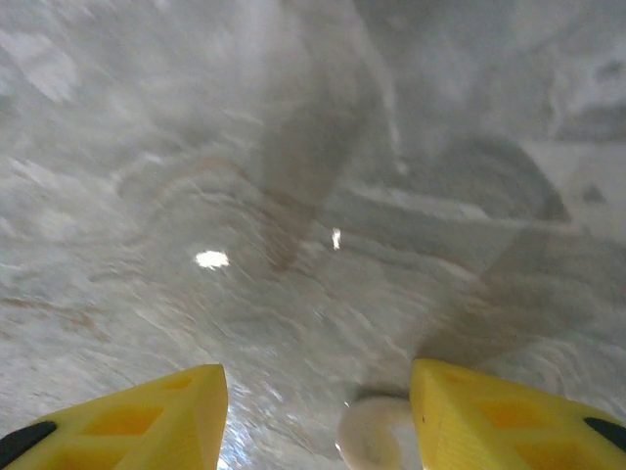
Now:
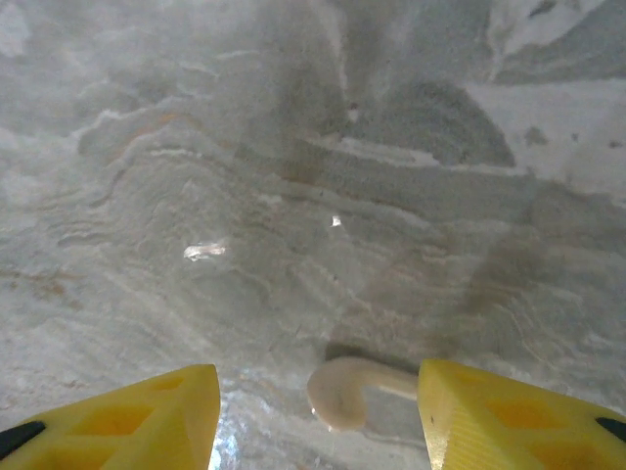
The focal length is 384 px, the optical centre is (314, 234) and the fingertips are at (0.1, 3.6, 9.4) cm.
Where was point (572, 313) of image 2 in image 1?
[621, 370]
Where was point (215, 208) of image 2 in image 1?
[253, 252]
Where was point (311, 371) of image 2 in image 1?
[341, 413]
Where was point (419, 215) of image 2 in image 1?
[463, 267]
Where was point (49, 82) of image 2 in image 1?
[92, 126]
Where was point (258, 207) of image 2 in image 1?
[297, 252]
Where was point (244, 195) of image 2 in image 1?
[283, 241]
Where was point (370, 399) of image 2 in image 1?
[401, 442]
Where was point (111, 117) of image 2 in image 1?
[152, 161]
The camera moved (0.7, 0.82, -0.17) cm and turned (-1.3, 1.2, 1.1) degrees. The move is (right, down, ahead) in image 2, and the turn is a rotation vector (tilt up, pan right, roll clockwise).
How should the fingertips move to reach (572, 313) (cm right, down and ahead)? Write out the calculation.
Same point in image 1: (621, 370)
Lens distortion: small
With the camera's turn undone = (621, 370) rotated by (1.3, -1.2, -1.1) degrees = (608, 352)
Parallax in y = 352 - 313 = 39 px
Pixels from centre = 352 - 234 = 118 px
Depth = (focal length · move down - pixels from centre · move ahead) / parallax = (384 · 0.82 - 118 · (-0.17)) / 39 = (314.88 - (-20.06)) / 39 = 334.94 / 39 = 8.6 cm
Right of the camera = (x - centre x) · depth / focal length = (572 - 314) · 8.6 / 384 = 5.8 cm
Down from the camera = (y - centre y) · depth / focal length = (313 - 234) · 8.6 / 384 = 1.8 cm
Offset = (right, down, depth) - fingertips = (5.8, 1.8, 8.6) - (0.1, 3.6, 9.4) = (5.7, -1.8, -0.8) cm
Between the fingers? no
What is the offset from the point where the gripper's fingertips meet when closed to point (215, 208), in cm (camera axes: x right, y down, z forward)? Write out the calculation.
Same point in image 1: (253, 252)
Lens distortion: small
With the camera's turn undone = (253, 252) rotated by (1.3, -1.2, -1.1) degrees = (245, 245)
Parallax in y = 245 - 208 = 37 px
Pixels from centre = 245 - 234 = 11 px
Depth = (focal length · move down - pixels from centre · move ahead) / parallax = (384 · 0.82 - 11 · (-0.17)) / 37 = (314.88 - (-1.87)) / 37 = 316.75 / 37 = 8.6 cm
Right of the camera = (x - centre x) · depth / focal length = (215 - 314) · 8.6 / 384 = -2.2 cm
Down from the camera = (y - centre y) · depth / focal length = (208 - 234) · 8.6 / 384 = -0.6 cm
Offset = (right, down, depth) - fingertips = (-2.2, -0.6, 8.6) - (0.1, 3.6, 9.4) = (-2.3, -4.2, -0.8) cm
Between the fingers? no
